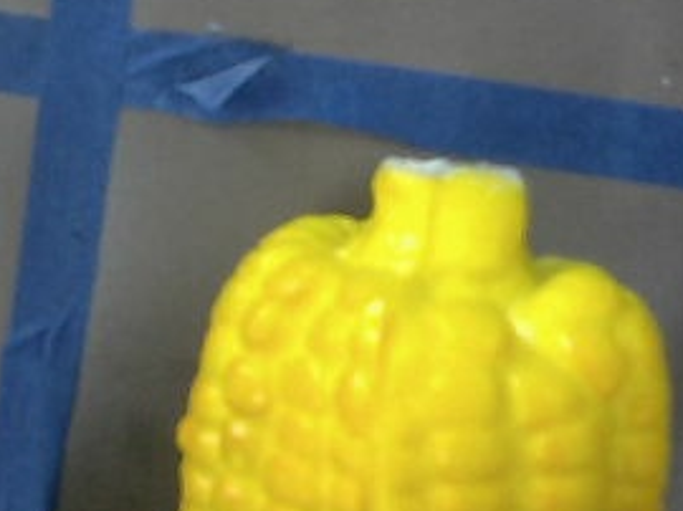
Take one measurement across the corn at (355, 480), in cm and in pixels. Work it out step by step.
Actual size ≈ 4.8 cm
Endpoints: (183, 468), (662, 503)
Size in pixels = √((662 − 183)² + (503 − 468)²) = 480 px
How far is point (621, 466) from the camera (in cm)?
11.1
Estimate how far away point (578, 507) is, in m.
0.11
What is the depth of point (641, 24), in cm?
14.6
